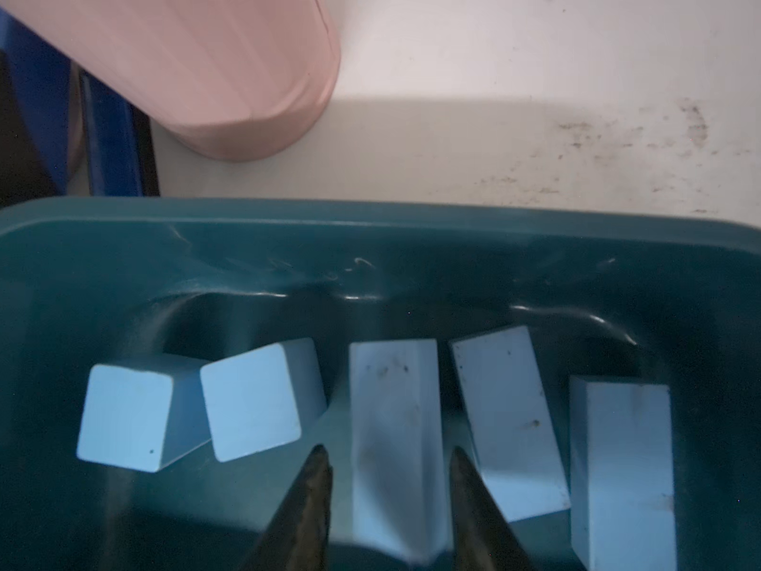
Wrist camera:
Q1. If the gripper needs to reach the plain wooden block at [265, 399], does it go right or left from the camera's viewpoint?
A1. Left.

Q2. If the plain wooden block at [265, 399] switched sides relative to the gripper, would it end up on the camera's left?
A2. No.

